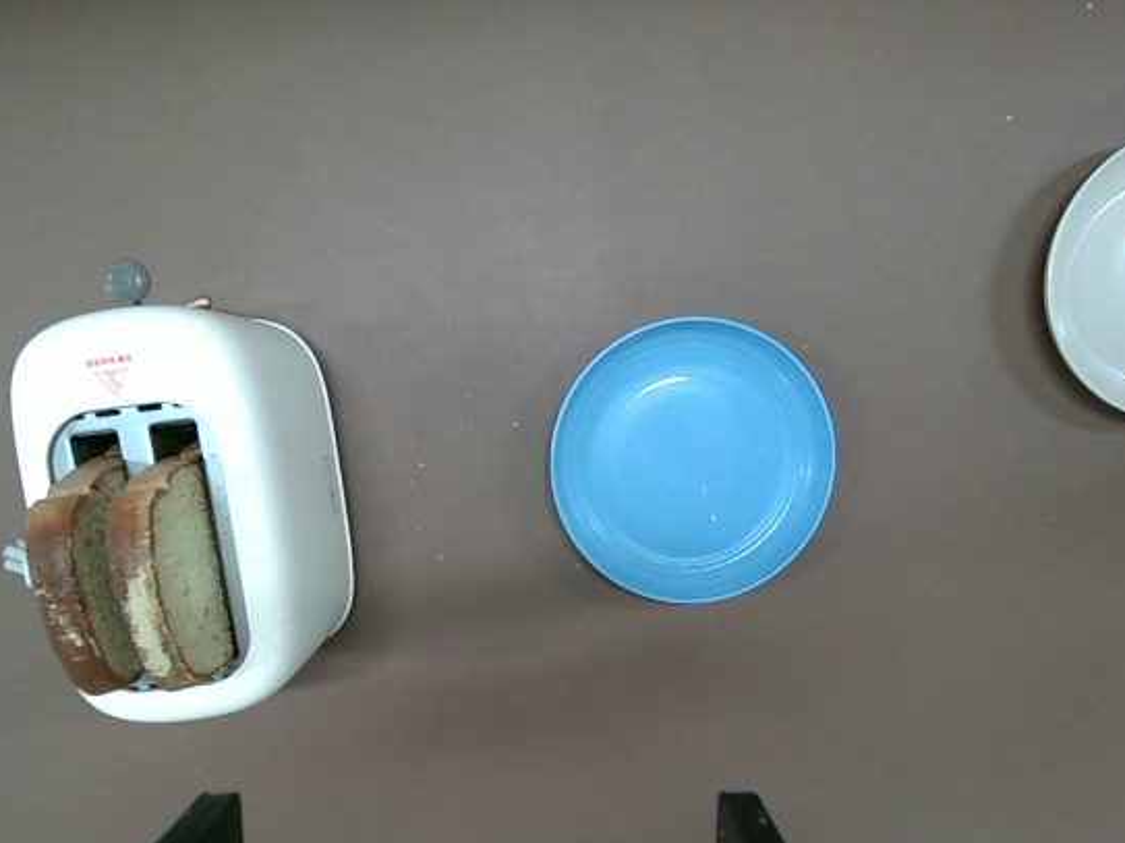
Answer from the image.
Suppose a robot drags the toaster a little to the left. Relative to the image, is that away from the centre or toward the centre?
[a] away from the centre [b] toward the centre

[a]

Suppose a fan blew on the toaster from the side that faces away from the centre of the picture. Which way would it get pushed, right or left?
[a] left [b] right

[b]

